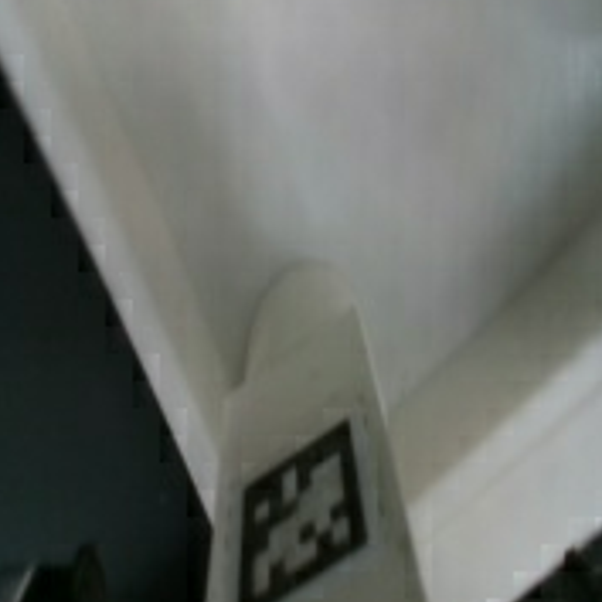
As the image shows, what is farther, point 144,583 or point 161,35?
point 144,583

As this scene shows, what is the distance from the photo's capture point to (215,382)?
13.3cm

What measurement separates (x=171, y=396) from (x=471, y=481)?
69 millimetres

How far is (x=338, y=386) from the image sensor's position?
100mm

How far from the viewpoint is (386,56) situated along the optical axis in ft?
0.422

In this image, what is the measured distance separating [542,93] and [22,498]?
5.90 inches

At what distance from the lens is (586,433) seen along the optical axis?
0.401 feet

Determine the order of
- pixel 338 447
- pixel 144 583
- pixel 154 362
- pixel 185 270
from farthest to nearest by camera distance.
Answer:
1. pixel 144 583
2. pixel 185 270
3. pixel 154 362
4. pixel 338 447

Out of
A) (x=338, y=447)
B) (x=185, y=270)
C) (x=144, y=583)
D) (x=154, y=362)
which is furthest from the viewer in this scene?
(x=144, y=583)

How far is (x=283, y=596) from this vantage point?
0.254 feet

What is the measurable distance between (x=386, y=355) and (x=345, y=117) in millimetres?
38

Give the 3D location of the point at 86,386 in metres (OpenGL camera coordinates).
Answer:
(-0.057, -0.013, -0.143)

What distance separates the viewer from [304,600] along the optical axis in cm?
7.5

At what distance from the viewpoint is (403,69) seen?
0.130 metres

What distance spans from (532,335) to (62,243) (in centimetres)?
11.5

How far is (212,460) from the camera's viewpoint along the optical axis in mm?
119

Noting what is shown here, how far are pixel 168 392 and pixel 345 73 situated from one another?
5.9cm

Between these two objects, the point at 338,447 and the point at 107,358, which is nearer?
the point at 338,447

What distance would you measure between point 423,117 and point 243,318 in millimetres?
54

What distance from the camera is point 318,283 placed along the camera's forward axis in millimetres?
133

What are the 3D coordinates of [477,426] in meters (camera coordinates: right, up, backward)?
(0.041, -0.016, -0.123)

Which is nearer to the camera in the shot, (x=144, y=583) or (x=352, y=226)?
(x=352, y=226)

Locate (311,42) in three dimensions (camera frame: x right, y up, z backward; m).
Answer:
(0.002, 0.034, -0.127)
